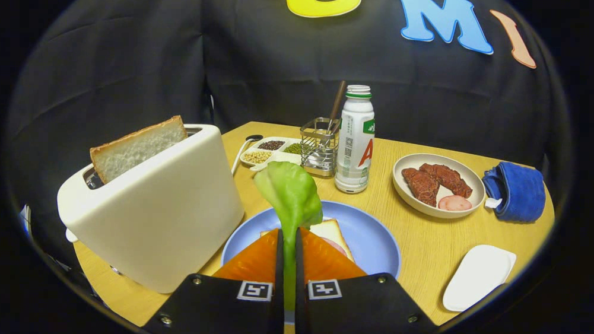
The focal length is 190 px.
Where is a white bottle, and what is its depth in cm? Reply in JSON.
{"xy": [358, 114], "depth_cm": 26.4}
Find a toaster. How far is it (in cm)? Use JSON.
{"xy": [155, 219], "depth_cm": 13.5}
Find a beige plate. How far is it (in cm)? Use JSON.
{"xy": [413, 160], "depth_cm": 37.2}
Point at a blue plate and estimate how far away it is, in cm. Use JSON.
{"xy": [368, 237], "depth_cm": 21.2}
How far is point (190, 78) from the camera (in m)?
0.759
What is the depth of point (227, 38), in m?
0.660
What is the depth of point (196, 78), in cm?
78.0
